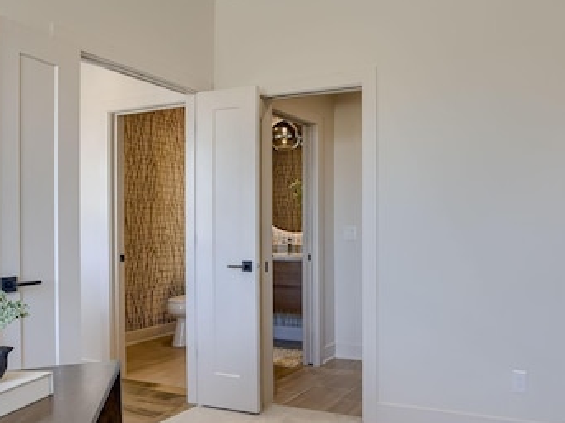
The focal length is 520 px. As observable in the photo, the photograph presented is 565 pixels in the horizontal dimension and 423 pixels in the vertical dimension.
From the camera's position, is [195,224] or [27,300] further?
[195,224]

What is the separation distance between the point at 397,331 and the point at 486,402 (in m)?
0.63

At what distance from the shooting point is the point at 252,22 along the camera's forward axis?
11.9 feet

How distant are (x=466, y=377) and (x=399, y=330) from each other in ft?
1.54

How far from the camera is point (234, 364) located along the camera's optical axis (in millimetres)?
3389

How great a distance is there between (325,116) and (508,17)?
2.07 meters

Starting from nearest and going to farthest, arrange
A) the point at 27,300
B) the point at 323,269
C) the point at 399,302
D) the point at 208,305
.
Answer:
1. the point at 27,300
2. the point at 399,302
3. the point at 208,305
4. the point at 323,269

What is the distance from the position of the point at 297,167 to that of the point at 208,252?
8.16 feet

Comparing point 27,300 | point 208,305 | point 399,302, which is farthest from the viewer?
point 208,305

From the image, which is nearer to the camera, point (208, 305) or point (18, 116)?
point (18, 116)

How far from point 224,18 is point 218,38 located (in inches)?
5.4

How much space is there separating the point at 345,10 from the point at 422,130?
909mm

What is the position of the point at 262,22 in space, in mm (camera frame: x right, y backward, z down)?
(-105, -3587, -1226)

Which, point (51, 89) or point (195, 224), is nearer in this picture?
point (51, 89)

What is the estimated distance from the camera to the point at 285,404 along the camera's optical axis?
11.4 feet

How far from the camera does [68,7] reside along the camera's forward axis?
2.87m

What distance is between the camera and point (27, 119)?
101 inches

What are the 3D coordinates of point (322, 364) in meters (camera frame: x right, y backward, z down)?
(0.35, -4.44, 1.33)

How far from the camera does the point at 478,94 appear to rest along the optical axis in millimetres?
2797

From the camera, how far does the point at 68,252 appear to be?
271 centimetres

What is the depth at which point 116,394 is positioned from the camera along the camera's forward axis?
163 centimetres

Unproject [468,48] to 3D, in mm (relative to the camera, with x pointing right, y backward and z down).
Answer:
(1035, -2845, -900)

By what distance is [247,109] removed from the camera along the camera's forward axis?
3452mm
